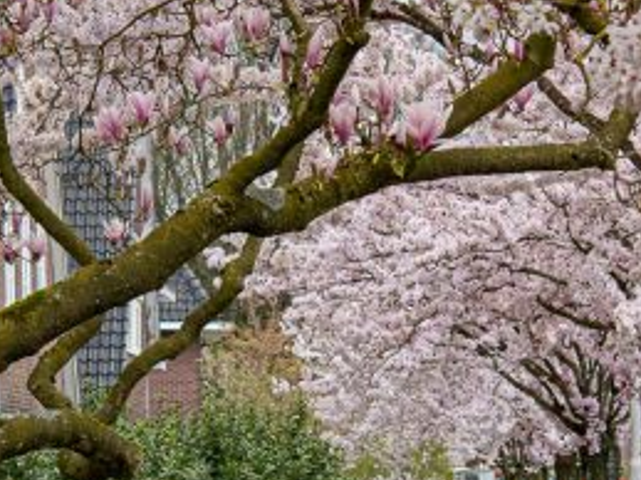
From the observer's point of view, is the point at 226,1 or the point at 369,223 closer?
the point at 226,1

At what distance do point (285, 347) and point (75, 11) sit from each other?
32037 mm

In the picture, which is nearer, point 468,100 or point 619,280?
point 468,100

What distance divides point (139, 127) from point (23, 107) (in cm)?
367

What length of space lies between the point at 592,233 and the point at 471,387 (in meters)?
8.86

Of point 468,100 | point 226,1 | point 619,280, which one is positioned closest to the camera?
point 468,100

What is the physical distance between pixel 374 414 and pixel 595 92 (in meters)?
24.2

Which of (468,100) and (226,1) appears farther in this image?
(226,1)

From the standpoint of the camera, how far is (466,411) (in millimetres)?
31310

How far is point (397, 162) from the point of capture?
646 cm

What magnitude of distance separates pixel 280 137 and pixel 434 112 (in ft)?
1.36

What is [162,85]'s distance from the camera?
39.3 feet

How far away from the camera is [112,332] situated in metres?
37.4

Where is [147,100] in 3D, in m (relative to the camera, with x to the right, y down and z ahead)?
(-0.67, -0.54, 9.12)

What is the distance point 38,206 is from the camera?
7.39 metres

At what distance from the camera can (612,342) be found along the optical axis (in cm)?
1943

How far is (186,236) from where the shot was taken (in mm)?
6106

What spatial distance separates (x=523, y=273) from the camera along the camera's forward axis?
2044 centimetres

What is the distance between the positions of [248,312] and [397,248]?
29317mm

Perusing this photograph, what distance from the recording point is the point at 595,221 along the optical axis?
63.2 ft

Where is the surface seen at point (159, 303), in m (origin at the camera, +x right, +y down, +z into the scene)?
(-2.98, 1.17, 43.93)

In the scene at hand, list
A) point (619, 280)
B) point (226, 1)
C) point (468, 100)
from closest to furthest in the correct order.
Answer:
point (468, 100) → point (226, 1) → point (619, 280)

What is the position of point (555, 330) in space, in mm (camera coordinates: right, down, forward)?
(2234, 866, 23004)
